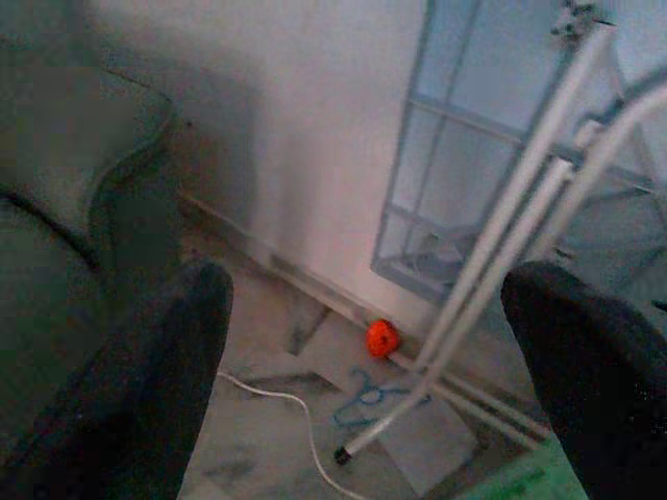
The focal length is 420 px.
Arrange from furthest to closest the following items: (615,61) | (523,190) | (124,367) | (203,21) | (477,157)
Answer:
(203,21) → (477,157) → (523,190) → (615,61) → (124,367)

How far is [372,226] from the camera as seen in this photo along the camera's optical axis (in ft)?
3.07

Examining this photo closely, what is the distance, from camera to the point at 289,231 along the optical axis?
1113 mm

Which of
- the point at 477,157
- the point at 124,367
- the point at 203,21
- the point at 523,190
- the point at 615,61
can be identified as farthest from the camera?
the point at 203,21

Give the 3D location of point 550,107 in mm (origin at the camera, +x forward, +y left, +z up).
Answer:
(490, -251, 160)

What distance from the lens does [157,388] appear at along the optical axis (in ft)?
0.21

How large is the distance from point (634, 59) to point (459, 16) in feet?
0.67

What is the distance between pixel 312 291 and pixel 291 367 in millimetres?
236

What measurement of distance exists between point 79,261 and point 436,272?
23.59 inches

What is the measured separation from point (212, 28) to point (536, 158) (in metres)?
0.74

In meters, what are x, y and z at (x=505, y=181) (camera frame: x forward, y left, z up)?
(0.624, -0.253, 0.094)

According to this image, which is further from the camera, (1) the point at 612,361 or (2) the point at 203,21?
(2) the point at 203,21

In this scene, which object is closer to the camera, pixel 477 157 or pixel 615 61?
pixel 615 61

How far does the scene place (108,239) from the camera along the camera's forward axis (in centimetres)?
64.9

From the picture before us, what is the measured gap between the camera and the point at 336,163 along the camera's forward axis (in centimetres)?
90.5

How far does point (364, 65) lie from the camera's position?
2.476 ft

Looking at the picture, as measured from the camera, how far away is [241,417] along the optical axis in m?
0.90

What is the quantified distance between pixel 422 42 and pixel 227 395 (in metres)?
0.79

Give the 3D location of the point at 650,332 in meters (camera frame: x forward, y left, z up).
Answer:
(0.066, -0.050, -0.014)

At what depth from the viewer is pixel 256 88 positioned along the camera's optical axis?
36.47 inches

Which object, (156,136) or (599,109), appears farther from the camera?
(156,136)

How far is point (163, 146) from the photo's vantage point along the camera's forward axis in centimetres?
68.4

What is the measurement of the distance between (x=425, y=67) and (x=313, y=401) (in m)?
0.72
